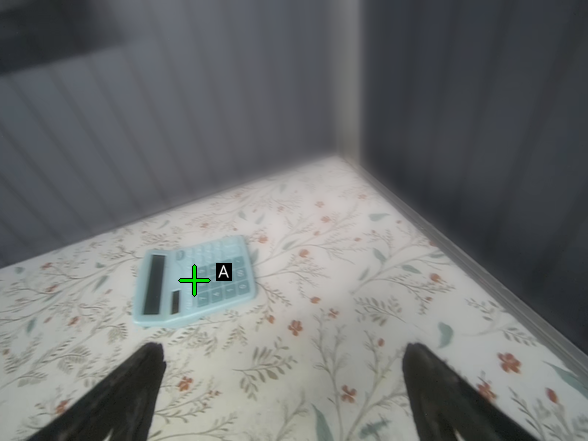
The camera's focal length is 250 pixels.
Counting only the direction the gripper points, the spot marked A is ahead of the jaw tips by 200 millimetres.
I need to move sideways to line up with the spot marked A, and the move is 117 millimetres left.
